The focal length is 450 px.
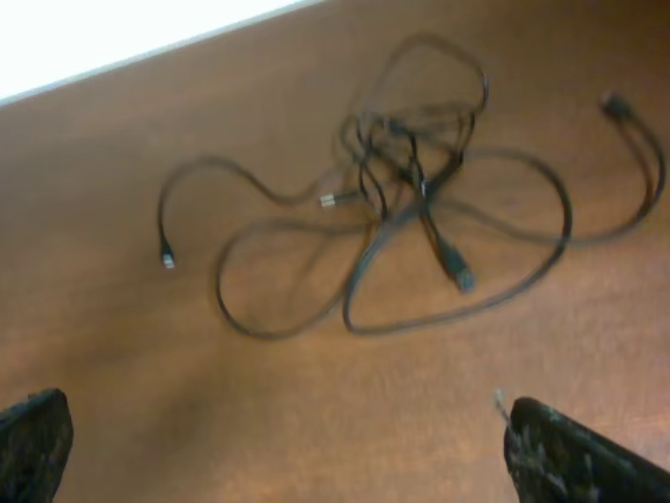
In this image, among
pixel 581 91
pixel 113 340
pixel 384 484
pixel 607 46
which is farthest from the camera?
pixel 607 46

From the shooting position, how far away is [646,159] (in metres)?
0.402

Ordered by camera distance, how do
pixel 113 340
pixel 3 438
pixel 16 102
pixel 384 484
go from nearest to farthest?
pixel 3 438, pixel 384 484, pixel 113 340, pixel 16 102

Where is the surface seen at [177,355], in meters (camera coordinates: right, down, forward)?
(-0.131, 0.086, 0.365)

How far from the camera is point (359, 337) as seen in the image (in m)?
0.351

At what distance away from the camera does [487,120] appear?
1.494 ft

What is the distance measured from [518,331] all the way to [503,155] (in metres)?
0.173

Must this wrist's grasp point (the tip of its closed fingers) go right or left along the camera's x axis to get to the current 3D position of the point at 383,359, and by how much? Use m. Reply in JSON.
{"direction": "right", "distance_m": 0.044}

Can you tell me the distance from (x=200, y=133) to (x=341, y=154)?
0.177 metres

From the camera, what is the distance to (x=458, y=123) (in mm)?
459

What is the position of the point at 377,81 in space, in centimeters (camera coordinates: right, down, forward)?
(4.6, -19.1, 51.6)

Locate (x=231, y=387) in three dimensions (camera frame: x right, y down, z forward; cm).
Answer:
(-8.1, 10.5, 34.3)

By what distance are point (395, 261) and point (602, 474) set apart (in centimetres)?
31.4

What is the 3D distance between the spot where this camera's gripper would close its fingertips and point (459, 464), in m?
0.241

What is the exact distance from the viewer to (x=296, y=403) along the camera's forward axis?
1.082 feet

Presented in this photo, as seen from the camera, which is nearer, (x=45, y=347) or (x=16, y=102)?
(x=45, y=347)

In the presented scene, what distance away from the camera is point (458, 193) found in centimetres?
41.3

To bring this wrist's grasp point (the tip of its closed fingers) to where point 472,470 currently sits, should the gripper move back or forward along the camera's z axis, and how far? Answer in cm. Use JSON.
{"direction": "forward", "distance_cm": 19.8}

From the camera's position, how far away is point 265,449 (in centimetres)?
31.5

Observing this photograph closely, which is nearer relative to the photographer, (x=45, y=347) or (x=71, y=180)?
(x=45, y=347)

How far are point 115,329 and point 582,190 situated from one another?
418mm

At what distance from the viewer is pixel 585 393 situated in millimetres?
308

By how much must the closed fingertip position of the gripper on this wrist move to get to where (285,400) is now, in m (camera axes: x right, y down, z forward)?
(-0.028, 0.075, 0.238)

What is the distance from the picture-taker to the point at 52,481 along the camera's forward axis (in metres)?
0.082

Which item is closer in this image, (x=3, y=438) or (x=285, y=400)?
(x=3, y=438)

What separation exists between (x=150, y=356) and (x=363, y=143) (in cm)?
28.7

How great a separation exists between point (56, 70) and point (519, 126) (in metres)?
0.627
